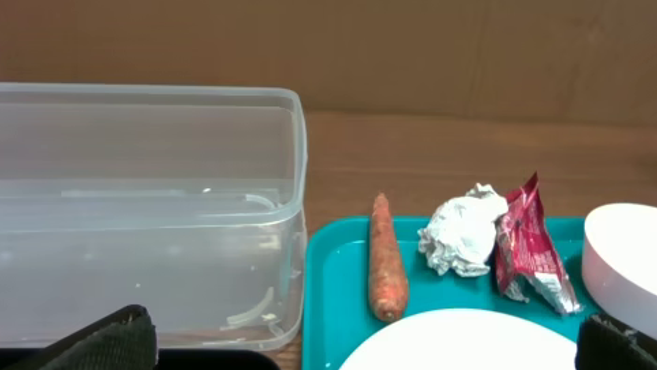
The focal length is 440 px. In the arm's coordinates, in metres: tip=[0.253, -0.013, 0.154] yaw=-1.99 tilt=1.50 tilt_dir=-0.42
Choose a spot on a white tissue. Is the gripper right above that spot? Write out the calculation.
White tissue: pixel (455, 245)
Going straight down, the gripper lands: below the picture
Gap right in the picture ≈ 0.078 m
Gap up in the picture ≈ 0.197 m
Picture right, in the arm's axes = (cos(yaw), sin(yaw)) = (cos(-1.99), sin(-1.99)) = (-0.407, -0.913)
Picture up, in the arm's axes = (-sin(yaw), cos(yaw)) = (0.913, -0.407)
Move = gap right * picture right + gap up * picture up = 0.078 * (-0.407, -0.913) + 0.197 * (0.913, -0.407) = (0.148, -0.151) m
New position = tip + move = (0.253, -0.013) + (0.148, -0.151) = (0.401, -0.164) m
Length of the move = sqrt(0.148^2 + (-0.151)^2) = 0.211 m
Lined up (within 0.02 m)? 0.211 >= 0.02, so no
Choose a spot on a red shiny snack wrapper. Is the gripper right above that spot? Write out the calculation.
Red shiny snack wrapper: pixel (528, 261)
Going straight down, the gripper lands: below the picture
Gap right in the picture ≈ 0.134 m
Gap up in the picture ≈ 0.193 m
Picture right, in the arm's axes = (cos(yaw), sin(yaw)) = (cos(-1.99), sin(-1.99)) = (-0.407, -0.913)
Picture up, in the arm's axes = (-sin(yaw), cos(yaw)) = (0.913, -0.407)
Move = gap right * picture right + gap up * picture up = 0.134 * (-0.407, -0.913) + 0.193 * (0.913, -0.407) = (0.122, -0.201) m
New position = tip + move = (0.253, -0.013) + (0.122, -0.201) = (0.375, -0.214) m
Length of the move = sqrt(0.122^2 + (-0.201)^2) = 0.235 m
Lined up (within 0.02 m)? 0.235 >= 0.02, so no
